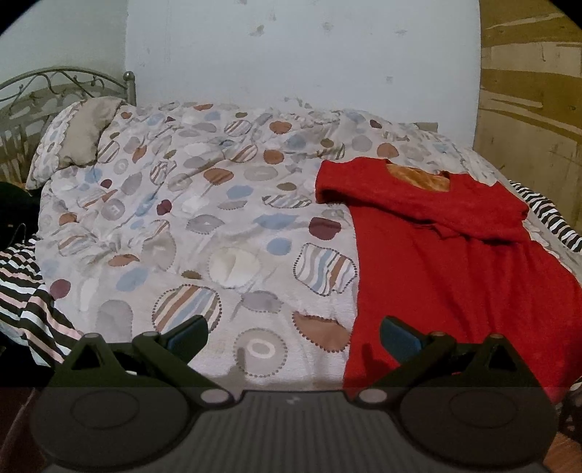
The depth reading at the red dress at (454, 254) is 302 mm.
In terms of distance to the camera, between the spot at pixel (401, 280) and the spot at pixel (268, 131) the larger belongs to the spot at pixel (268, 131).
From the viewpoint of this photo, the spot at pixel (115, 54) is 1110 mm away.
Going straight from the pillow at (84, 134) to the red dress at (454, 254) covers 955 mm.
